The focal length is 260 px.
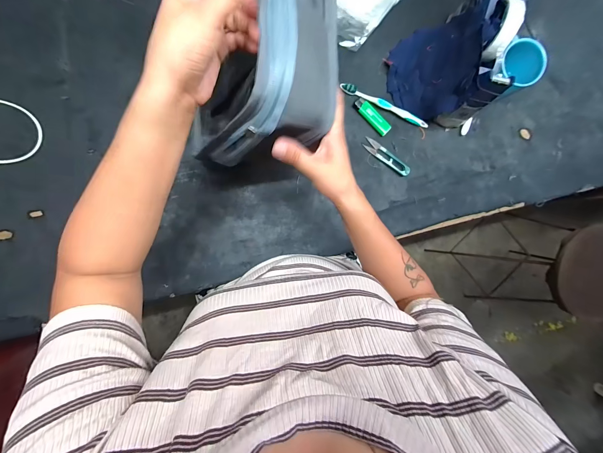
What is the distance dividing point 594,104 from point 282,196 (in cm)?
66.7

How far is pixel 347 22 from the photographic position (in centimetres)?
46.3

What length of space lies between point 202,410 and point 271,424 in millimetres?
54

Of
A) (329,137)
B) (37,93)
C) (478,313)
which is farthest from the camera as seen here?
(478,313)

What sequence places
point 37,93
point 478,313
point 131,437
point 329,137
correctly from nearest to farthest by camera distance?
1. point 131,437
2. point 329,137
3. point 37,93
4. point 478,313

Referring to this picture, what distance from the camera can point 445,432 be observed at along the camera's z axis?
0.565 ft

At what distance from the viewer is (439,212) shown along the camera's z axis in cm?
49.6

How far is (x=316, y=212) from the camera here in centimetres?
46.8

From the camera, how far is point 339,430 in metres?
0.17

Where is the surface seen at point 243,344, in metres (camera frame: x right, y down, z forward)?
(-0.052, 0.105, 0.229)

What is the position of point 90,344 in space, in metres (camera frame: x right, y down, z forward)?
(-0.171, 0.095, 0.207)

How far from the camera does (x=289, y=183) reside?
46.1cm

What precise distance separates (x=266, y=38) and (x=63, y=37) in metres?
0.42

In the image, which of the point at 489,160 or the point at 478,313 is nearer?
the point at 489,160

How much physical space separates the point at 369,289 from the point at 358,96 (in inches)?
14.30

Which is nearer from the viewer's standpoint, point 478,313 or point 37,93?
point 37,93

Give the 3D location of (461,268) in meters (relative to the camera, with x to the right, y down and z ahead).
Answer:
(0.816, 0.214, 1.304)

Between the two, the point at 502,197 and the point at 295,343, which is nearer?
the point at 295,343

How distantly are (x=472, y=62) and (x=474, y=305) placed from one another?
57.22 inches

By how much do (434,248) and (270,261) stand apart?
1.18 m

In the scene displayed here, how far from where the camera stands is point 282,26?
0.23 meters

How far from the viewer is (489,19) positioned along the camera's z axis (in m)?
0.40

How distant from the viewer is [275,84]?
228mm
